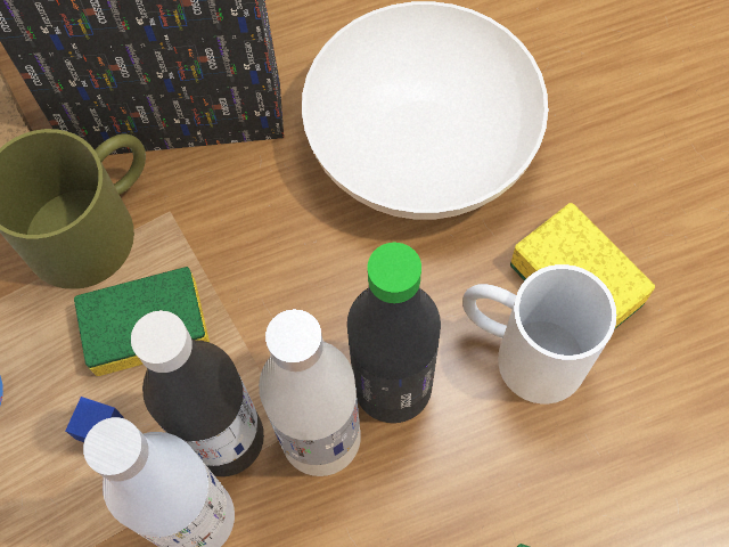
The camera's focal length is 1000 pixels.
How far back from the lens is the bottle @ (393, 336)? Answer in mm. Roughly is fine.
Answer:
600 mm
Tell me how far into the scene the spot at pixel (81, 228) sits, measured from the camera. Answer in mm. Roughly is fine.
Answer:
722 mm
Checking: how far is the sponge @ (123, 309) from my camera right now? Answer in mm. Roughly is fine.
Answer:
760 mm
